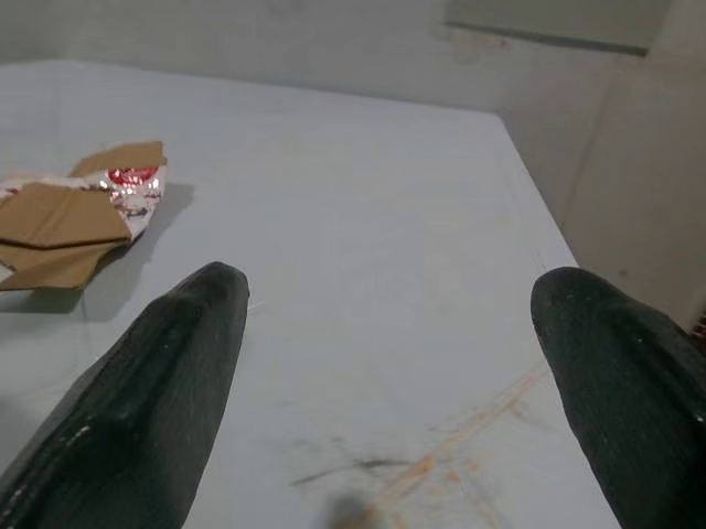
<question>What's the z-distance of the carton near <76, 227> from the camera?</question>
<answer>10.6 in</answer>
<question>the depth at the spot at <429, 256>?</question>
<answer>11.8 in</answer>
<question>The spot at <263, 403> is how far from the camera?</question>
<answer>7.0 in</answer>
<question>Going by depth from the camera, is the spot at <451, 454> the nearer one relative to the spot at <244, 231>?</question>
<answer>yes</answer>
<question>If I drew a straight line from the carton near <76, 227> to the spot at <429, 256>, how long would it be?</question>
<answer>8.6 in</answer>
